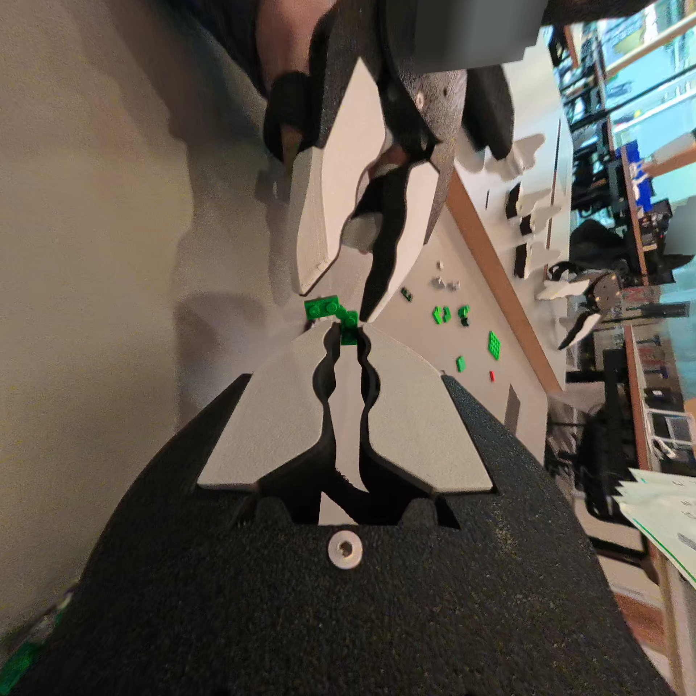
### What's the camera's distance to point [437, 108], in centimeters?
14.7 cm

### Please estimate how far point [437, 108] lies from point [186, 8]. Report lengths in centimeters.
17.6 cm

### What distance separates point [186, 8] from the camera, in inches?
7.2 in

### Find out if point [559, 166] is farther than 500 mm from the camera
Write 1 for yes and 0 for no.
1

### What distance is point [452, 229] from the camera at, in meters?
0.401 m

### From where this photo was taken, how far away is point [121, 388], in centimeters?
13.9 cm

